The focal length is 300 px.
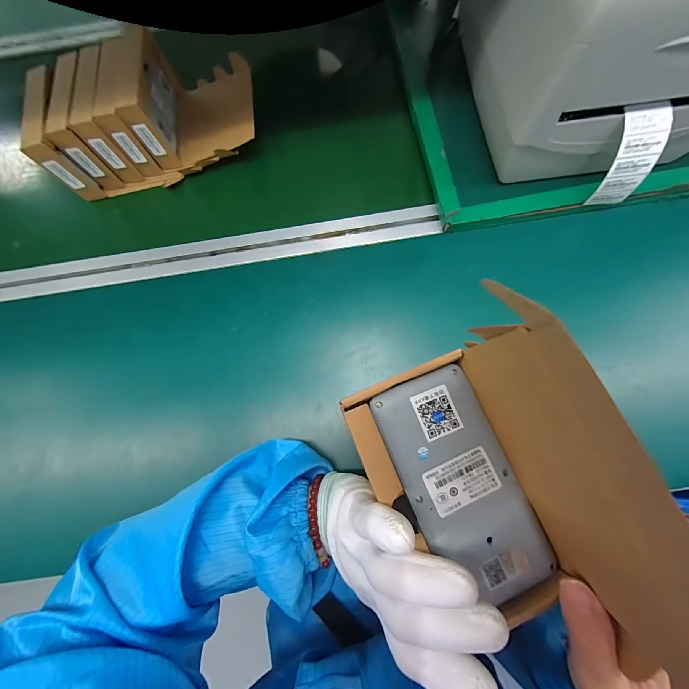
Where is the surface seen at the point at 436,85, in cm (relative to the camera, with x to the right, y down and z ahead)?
(12.0, -33.5, 39.1)

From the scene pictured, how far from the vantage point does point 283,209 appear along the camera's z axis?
2.388ft

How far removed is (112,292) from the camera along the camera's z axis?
357 millimetres

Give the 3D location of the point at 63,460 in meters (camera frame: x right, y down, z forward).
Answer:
(-0.288, 0.119, 0.309)

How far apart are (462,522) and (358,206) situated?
0.76m

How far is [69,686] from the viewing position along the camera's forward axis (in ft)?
0.54

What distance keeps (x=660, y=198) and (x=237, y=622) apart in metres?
0.81

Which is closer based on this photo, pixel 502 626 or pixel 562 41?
pixel 502 626

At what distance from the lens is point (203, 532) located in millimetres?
227

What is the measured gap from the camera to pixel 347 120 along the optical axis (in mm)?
664

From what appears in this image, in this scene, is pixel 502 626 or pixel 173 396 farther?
pixel 173 396

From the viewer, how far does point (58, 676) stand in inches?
6.51

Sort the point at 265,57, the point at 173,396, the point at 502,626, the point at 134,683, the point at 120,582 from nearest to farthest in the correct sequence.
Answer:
the point at 502,626 < the point at 134,683 < the point at 120,582 < the point at 173,396 < the point at 265,57

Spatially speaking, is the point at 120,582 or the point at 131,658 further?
the point at 120,582

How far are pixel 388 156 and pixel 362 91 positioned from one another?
0.438ft

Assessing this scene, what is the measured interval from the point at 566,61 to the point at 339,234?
0.783ft

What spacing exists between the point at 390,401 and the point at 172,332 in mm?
278

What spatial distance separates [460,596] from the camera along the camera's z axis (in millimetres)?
130

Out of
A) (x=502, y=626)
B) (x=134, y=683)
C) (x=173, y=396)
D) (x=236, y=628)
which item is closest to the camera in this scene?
(x=502, y=626)

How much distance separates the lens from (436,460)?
6.71 inches

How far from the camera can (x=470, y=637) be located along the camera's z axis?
12.9 centimetres

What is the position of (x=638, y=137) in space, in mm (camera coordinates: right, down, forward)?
(267, -188, 274)

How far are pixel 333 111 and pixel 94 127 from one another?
0.49m
